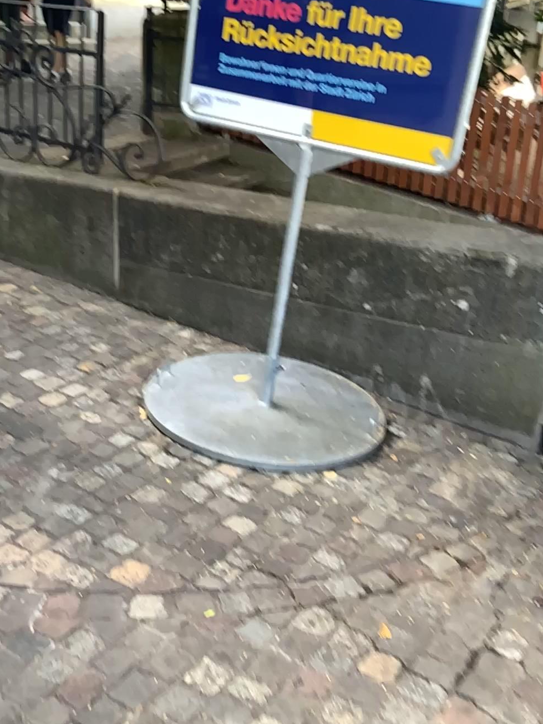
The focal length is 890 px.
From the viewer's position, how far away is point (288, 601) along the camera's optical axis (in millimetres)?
2379

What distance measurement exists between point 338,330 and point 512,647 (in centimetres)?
176

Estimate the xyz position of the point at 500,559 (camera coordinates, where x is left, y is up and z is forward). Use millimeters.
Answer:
(-679, -587, 2675)

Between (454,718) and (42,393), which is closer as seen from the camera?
(454,718)

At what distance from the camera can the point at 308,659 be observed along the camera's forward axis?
2.17m

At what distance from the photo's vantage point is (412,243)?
11.6ft

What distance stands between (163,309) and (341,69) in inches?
64.3

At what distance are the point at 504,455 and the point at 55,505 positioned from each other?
1.69 meters

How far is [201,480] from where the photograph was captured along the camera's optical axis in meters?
2.90

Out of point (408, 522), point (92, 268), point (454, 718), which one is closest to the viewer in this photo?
point (454, 718)

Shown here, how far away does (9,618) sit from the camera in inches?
85.9

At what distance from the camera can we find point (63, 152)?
4.48 metres

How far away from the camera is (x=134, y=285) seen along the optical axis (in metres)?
4.25

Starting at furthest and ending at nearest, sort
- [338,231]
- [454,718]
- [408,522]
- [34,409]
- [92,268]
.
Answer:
[92,268], [338,231], [34,409], [408,522], [454,718]

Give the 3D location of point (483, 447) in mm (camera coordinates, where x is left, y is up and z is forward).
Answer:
(-811, -326, 3428)

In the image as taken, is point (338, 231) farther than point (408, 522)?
Yes

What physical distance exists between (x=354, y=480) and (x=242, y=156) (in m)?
2.07

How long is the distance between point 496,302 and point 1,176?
2.59 metres

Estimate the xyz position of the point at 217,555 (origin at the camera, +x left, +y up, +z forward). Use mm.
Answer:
(155, -551, 2537)

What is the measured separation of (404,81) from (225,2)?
0.73m

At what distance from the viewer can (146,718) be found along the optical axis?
1925 millimetres

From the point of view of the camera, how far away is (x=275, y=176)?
4.14 m
